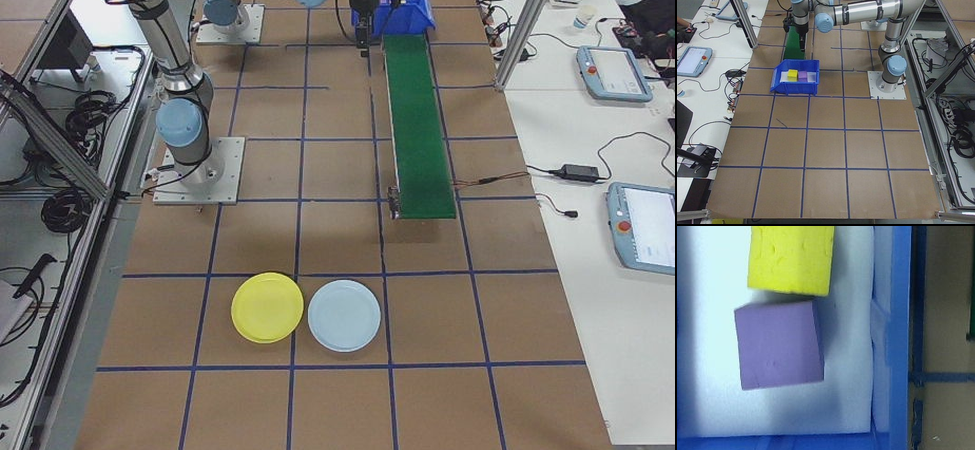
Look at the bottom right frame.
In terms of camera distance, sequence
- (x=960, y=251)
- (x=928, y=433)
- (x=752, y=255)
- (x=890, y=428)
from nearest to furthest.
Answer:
(x=890, y=428) < (x=752, y=255) < (x=960, y=251) < (x=928, y=433)

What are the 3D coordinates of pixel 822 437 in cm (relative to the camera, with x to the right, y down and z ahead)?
(-0.3, 9.1, 39.5)

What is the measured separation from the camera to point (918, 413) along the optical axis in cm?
41.8

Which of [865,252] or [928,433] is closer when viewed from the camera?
[865,252]

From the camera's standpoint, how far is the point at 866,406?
1.260 feet

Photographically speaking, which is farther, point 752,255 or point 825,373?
point 825,373

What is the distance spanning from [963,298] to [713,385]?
24.4 cm

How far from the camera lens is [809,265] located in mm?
305

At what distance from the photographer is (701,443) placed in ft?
1.27

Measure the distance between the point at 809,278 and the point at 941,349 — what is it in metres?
0.17

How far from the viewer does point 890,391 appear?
10.73 inches

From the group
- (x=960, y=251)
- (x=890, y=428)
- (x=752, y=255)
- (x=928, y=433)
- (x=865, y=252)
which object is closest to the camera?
(x=890, y=428)

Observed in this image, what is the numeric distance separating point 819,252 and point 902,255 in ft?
0.23

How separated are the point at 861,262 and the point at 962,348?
5.26 inches

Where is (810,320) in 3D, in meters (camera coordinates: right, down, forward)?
(-0.011, -0.013, 0.311)

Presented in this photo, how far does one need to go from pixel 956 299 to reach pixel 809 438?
189 mm

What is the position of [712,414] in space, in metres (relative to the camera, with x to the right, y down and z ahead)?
(-0.100, 0.068, 0.388)

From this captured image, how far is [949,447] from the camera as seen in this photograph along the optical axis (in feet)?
1.39

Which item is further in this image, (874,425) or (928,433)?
(928,433)

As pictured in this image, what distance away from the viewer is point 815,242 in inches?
11.90

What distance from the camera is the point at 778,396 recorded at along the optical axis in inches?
15.14

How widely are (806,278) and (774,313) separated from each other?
0.04 metres

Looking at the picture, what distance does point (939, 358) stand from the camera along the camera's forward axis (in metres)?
0.41
